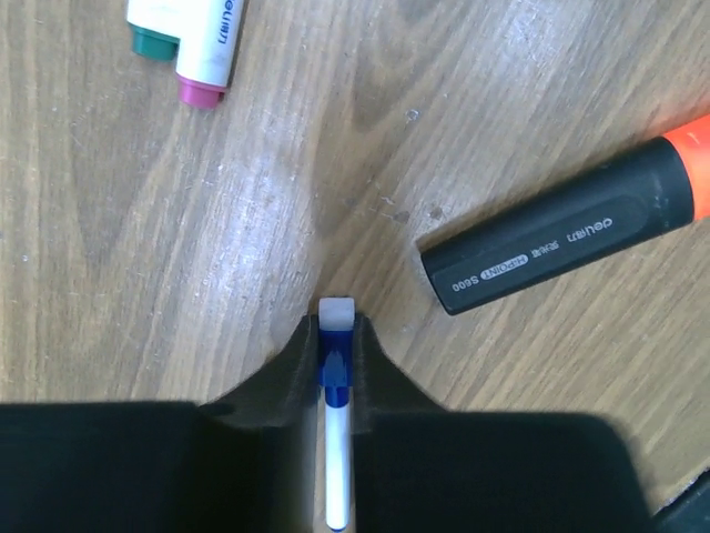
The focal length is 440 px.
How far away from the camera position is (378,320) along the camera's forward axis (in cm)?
15.2

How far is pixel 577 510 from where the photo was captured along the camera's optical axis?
0.095 ft

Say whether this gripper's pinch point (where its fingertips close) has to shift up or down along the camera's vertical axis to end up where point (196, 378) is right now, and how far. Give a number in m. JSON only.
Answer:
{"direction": "down", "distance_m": 0.021}

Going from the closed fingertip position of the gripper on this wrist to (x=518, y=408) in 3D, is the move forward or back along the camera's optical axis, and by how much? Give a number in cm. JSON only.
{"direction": "forward", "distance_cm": 1.8}

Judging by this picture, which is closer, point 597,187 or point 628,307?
point 597,187

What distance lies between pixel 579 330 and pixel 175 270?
0.141 m

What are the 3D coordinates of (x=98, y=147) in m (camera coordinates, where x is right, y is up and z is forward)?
(-0.077, 0.037, 0.127)

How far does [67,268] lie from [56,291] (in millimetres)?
11

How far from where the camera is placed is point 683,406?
16.7 cm

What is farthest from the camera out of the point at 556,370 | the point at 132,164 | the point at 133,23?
the point at 556,370

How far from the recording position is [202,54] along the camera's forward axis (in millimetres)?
107

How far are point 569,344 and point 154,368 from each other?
152 mm

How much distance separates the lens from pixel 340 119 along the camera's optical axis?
0.123 metres

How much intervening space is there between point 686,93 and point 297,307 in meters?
0.131

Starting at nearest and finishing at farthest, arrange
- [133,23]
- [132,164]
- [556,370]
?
1. [133,23]
2. [132,164]
3. [556,370]

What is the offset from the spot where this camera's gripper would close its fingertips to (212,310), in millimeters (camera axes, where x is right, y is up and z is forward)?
(-44, 5, 1)

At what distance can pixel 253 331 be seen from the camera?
15.4 centimetres

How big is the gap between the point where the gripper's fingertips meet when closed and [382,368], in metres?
0.053

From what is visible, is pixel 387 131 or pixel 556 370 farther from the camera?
pixel 556 370

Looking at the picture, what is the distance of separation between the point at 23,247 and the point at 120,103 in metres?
0.061

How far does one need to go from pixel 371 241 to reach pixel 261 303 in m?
0.044

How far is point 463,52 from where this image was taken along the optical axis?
0.116 m

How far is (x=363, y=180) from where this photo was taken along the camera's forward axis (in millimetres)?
131

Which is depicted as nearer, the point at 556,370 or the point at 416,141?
the point at 416,141

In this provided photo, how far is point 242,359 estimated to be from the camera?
15.9 cm

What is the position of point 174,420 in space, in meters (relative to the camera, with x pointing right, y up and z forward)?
(-0.017, -0.014, 0.040)

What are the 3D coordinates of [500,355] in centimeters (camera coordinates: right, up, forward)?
(5.2, -3.0, 15.8)
